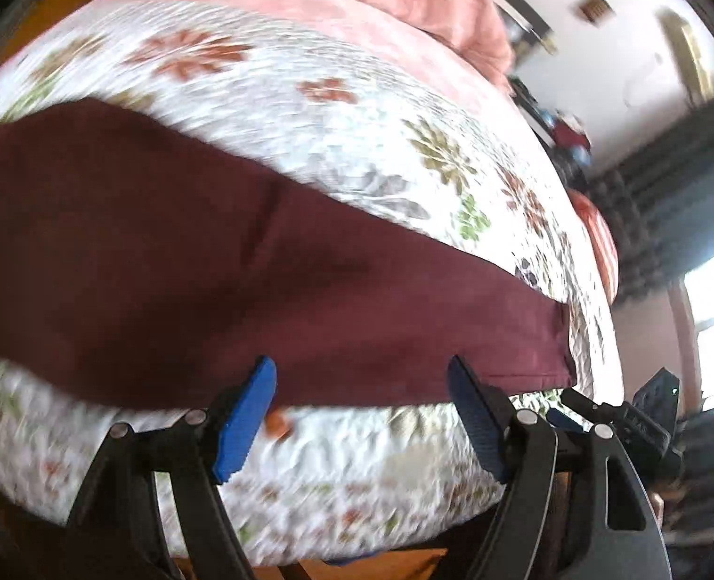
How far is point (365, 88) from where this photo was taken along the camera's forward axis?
34.1 cm

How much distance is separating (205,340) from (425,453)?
0.547 feet

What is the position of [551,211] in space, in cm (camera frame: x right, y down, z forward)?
(46.2, -18.7, 56.0)

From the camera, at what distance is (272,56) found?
10.89 inches

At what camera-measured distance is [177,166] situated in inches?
6.50

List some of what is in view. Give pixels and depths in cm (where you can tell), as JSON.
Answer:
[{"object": "orange-striped cushion", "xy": [596, 238], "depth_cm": 97.6}, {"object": "floral bedspread", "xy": [313, 134], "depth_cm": 25.3}, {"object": "pink blanket", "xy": [408, 6]}, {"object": "white wall", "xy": [619, 49]}]

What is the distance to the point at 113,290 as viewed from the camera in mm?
123

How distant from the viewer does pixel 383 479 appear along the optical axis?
0.528 feet

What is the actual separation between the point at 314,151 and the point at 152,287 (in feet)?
0.601

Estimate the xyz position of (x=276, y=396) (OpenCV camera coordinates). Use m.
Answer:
(-0.046, 0.061, 0.154)

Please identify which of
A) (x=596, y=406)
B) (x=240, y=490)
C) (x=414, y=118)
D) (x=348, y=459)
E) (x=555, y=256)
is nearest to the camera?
(x=240, y=490)

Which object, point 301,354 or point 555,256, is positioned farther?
point 555,256

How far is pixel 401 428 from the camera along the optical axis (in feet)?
0.609

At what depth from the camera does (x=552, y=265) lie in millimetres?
431

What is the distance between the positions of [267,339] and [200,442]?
0.101 metres

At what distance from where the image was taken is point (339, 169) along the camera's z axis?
25.1cm

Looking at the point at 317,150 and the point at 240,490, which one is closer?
the point at 240,490

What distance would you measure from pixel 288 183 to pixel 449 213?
0.627ft
